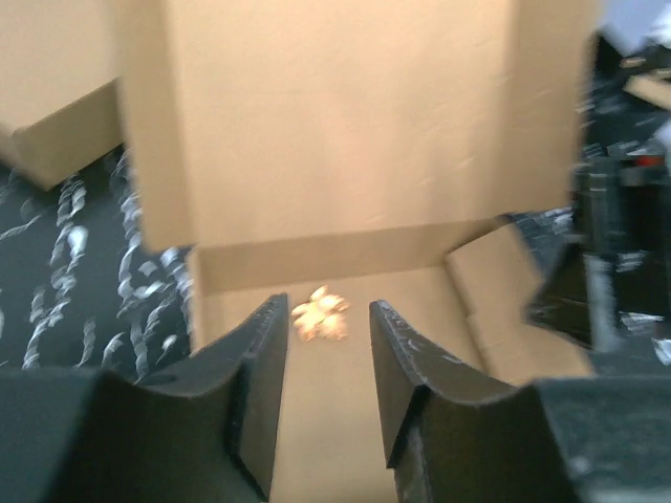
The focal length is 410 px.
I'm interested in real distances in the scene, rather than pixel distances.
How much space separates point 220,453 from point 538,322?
258 millimetres

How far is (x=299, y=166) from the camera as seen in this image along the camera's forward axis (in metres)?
0.280

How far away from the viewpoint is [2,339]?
0.284 meters

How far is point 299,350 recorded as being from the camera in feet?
1.043

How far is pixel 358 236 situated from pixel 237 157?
103 mm

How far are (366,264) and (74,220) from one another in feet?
0.822

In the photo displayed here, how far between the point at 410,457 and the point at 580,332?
0.200m

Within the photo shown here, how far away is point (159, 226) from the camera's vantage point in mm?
263

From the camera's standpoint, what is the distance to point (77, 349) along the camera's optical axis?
0.948 ft

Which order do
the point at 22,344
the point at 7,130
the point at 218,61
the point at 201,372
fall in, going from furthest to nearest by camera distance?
the point at 7,130 → the point at 22,344 → the point at 218,61 → the point at 201,372

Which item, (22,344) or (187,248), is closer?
(22,344)

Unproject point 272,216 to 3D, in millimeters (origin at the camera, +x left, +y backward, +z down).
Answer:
(45, -280, -27)

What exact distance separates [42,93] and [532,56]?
0.392 m

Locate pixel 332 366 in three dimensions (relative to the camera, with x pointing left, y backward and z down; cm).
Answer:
(0.3, -31.5, 8.6)

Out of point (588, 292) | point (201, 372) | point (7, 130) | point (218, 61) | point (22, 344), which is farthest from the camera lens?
point (7, 130)

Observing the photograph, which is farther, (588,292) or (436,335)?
(436,335)

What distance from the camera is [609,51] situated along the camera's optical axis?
0.579m

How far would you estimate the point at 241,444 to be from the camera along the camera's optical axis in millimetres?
75

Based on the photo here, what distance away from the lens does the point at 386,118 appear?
292 millimetres

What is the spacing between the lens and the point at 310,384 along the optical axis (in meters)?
0.306

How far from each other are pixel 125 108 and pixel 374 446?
274 millimetres

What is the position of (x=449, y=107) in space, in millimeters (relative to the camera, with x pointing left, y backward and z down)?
(-84, -303, -110)

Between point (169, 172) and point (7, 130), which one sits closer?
point (169, 172)
